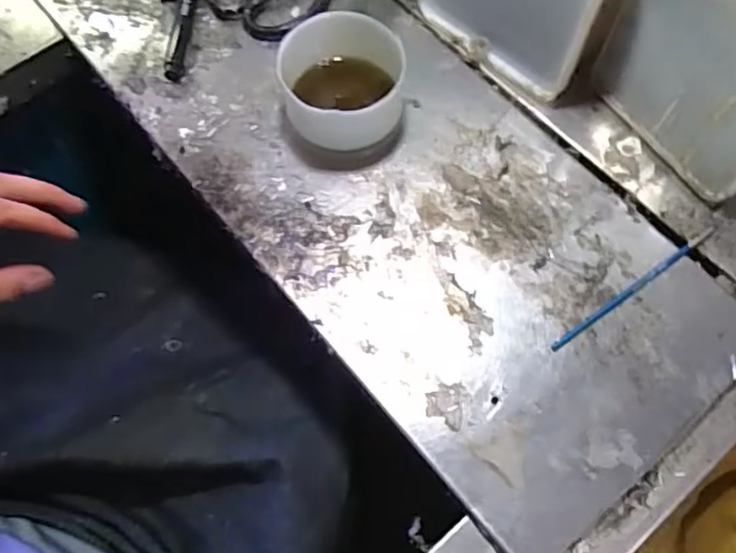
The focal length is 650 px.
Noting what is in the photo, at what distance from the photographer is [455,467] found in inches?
16.25

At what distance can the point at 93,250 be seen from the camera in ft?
2.299

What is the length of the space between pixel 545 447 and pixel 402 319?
4.89 inches

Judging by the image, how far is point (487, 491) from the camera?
1.328 ft

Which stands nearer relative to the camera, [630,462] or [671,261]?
[630,462]

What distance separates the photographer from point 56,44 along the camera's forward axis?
0.563m

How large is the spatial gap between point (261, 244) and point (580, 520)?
0.282 metres

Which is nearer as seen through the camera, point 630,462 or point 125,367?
point 630,462

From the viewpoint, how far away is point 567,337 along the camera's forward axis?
0.442 meters

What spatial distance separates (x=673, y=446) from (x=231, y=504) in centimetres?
32.2

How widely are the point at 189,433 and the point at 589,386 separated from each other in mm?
298

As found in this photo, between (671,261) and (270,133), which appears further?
(270,133)

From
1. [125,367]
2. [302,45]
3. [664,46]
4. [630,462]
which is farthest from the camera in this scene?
[125,367]

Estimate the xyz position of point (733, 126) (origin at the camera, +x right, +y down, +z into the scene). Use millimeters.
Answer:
(244, -100, 431)

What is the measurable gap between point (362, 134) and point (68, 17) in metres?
0.307

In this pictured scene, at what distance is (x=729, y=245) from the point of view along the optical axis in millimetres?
467

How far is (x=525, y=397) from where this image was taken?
0.429 m

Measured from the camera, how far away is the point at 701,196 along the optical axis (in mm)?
478

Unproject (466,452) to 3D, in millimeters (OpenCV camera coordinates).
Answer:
(63, 113, 416)

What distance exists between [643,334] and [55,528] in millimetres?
434

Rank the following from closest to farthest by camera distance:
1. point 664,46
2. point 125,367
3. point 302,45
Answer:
point 664,46 < point 302,45 < point 125,367

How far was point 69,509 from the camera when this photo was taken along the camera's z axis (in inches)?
19.73

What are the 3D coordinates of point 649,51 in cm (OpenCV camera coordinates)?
(20.2, -16.1, 46.4)
